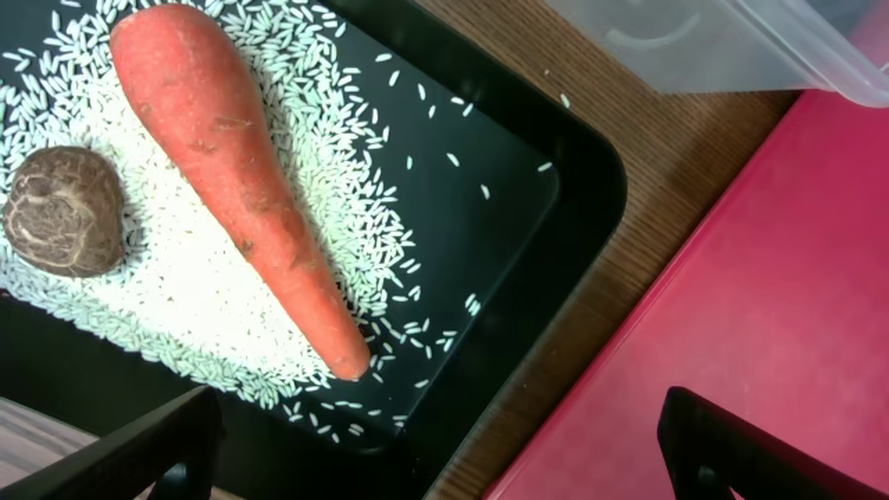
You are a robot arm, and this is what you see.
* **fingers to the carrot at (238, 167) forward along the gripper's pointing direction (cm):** 7.6
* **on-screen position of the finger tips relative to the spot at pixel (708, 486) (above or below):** above
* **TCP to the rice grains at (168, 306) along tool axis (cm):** 8.9
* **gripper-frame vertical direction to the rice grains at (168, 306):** down
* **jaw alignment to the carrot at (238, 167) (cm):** left: 6.9, then up: 3.1
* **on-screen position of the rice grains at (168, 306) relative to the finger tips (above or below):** above
